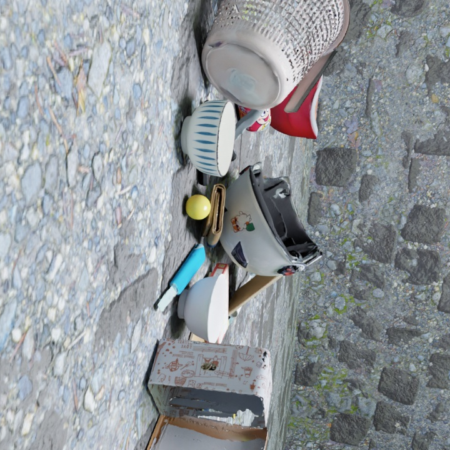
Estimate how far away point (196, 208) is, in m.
0.902
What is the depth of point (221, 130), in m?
1.019
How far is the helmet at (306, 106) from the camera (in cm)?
143.2
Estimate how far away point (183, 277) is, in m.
0.914
